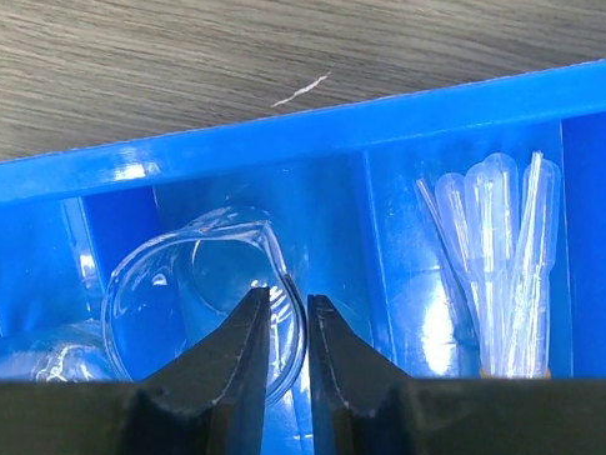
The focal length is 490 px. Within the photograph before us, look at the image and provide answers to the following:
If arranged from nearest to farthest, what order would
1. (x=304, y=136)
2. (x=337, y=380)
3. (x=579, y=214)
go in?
(x=337, y=380)
(x=304, y=136)
(x=579, y=214)

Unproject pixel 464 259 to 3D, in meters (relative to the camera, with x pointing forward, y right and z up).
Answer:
(0.175, 0.057, -0.011)

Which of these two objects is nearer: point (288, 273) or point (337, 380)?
point (337, 380)

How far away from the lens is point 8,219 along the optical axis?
0.200m

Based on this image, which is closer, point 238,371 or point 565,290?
point 238,371

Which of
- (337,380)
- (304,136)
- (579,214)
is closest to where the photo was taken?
(337,380)

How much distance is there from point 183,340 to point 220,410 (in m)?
0.151

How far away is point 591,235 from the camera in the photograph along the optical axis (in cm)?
17.7

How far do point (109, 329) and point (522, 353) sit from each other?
0.146 meters

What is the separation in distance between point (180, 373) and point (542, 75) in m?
0.098

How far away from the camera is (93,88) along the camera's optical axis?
194mm

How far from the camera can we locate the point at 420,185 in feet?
0.641

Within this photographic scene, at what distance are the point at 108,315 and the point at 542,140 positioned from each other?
17.1 centimetres

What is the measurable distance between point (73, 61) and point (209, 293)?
0.348ft

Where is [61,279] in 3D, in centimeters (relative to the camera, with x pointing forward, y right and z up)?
(20.4, -10.2, -2.2)

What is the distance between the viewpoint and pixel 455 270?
0.629ft

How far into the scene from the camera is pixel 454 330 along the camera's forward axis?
20.6cm

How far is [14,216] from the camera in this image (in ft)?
0.655

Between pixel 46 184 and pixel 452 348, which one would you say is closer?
pixel 46 184

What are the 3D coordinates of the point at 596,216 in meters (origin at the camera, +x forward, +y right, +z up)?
(0.173, 0.104, 0.004)

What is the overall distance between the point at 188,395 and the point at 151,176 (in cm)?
5.9

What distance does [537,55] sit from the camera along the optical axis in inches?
7.41

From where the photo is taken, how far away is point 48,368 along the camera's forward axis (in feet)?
0.514
